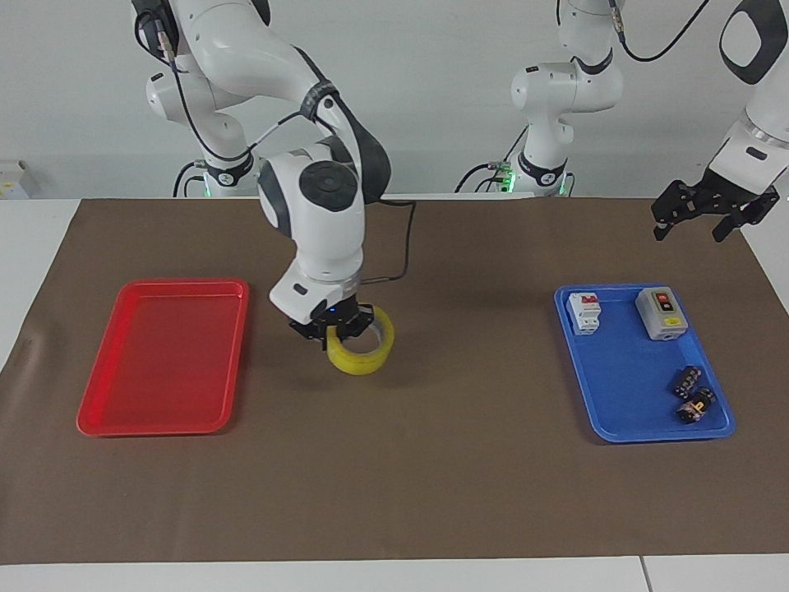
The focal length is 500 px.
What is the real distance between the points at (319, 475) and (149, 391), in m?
0.36
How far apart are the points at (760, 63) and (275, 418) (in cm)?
85.4
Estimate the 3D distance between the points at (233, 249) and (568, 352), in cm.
75.2
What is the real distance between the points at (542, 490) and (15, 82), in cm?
193.7
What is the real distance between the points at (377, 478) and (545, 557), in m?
0.29
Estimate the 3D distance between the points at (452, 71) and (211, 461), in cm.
139.0
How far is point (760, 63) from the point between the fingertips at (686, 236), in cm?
26.8
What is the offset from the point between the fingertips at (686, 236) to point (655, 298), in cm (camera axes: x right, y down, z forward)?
8.8, 9.6, 25.7
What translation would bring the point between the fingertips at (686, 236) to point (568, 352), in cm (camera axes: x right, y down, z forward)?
-10.0, 19.9, 22.3
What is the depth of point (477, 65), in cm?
163.6
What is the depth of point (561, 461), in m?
0.88
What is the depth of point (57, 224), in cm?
117.2
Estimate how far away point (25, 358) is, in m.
0.97
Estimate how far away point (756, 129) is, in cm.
57.1
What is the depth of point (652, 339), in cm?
101.5
